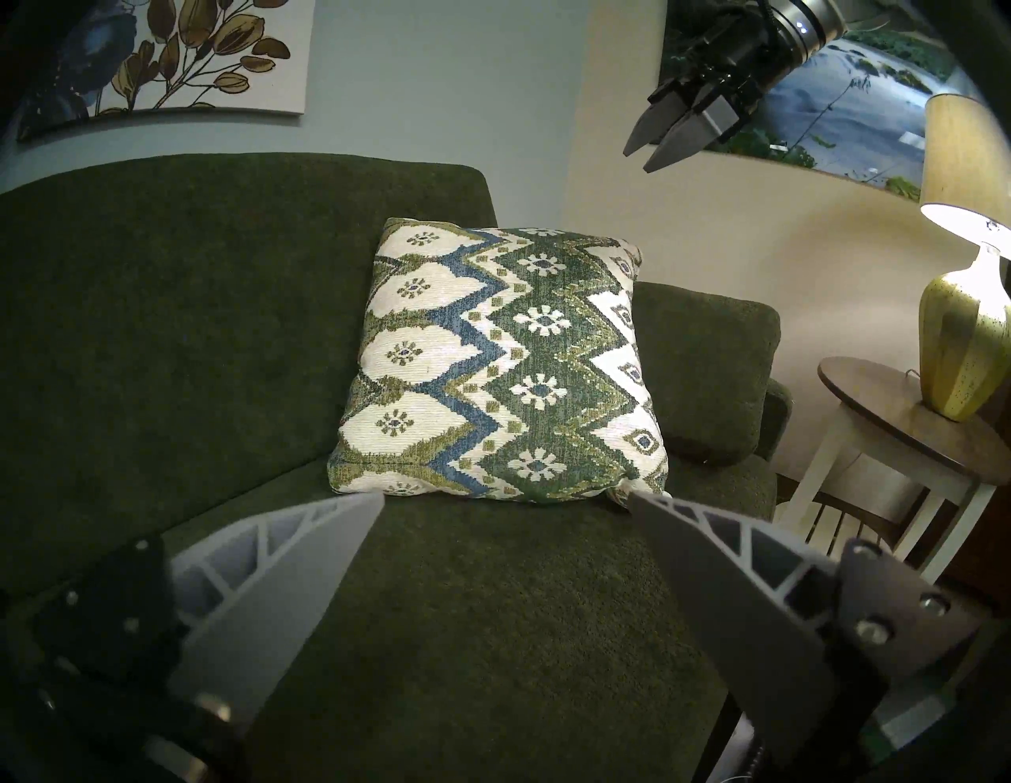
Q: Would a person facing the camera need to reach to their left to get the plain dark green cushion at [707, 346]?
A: yes
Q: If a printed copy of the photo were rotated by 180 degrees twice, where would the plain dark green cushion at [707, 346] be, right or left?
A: right
